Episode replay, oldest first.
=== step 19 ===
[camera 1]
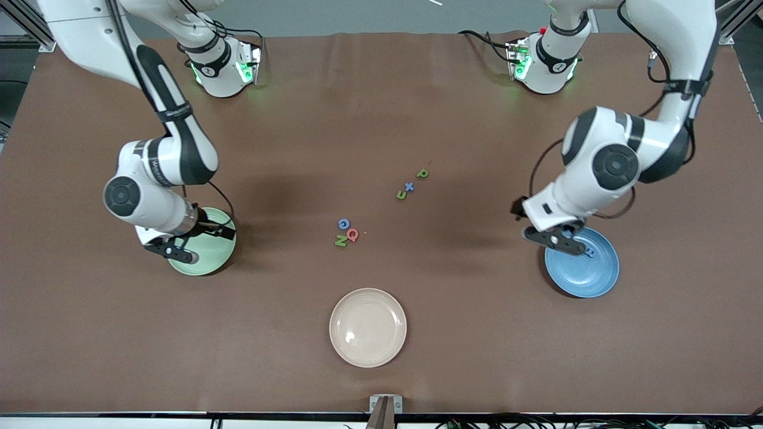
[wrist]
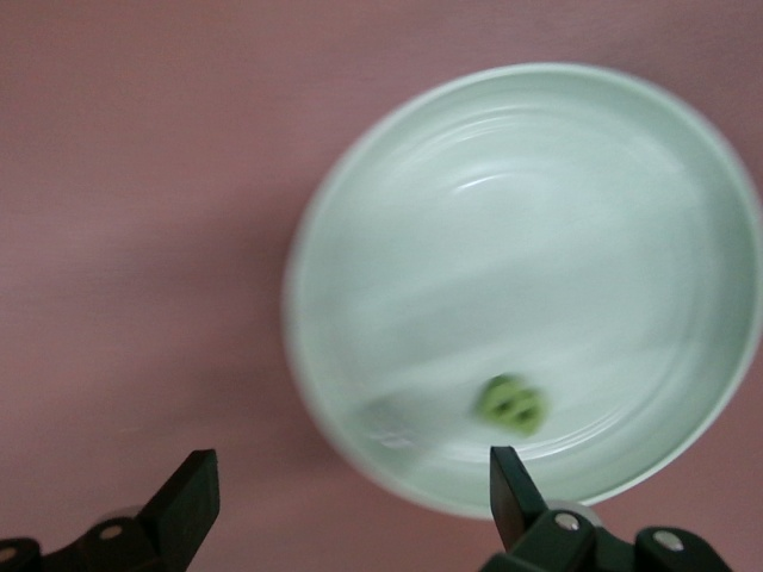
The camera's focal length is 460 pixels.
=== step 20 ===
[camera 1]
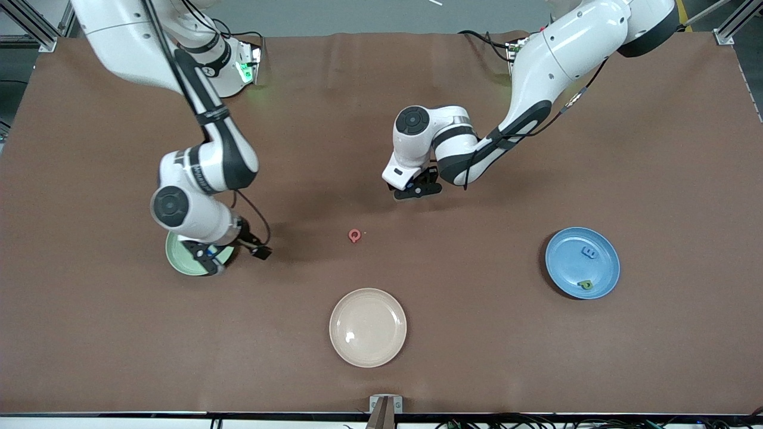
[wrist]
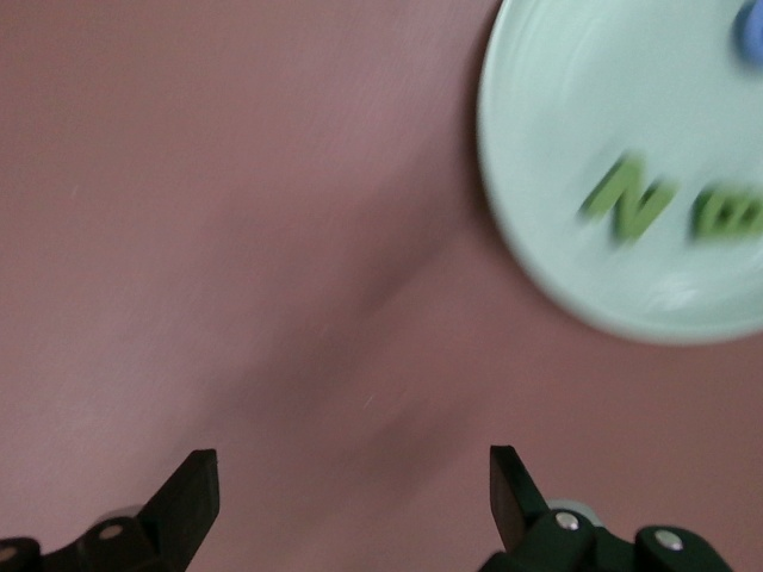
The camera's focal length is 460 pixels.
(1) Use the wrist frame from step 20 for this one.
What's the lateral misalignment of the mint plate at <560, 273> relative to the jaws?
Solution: Right 9 cm.
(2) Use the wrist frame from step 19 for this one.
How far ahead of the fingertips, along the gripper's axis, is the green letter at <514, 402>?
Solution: 6 cm.
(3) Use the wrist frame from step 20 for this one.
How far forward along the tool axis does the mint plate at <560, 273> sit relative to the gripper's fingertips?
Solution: 5 cm.
